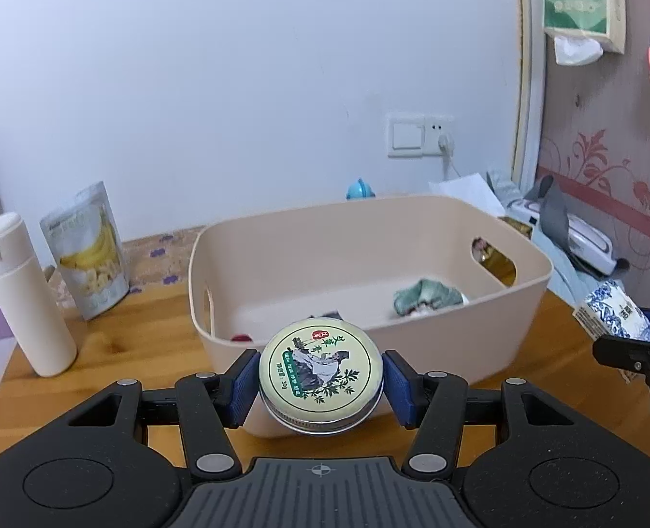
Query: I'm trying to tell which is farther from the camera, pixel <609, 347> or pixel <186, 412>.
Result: pixel <609, 347>
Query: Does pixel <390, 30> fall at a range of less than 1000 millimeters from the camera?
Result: yes
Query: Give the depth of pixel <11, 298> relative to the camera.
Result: about 253 millimeters
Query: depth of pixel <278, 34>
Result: about 534 millimeters
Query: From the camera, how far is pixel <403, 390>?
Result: about 109 millimeters
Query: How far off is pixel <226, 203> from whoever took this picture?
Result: about 652 millimeters
